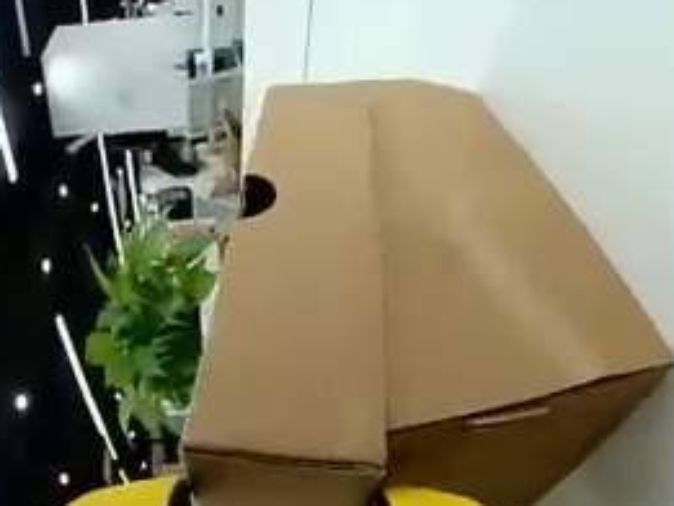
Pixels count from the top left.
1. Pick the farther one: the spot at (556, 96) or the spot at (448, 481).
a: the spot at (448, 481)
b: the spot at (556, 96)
b
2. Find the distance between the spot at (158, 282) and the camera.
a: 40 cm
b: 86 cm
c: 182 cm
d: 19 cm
b
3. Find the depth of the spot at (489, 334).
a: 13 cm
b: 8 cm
a
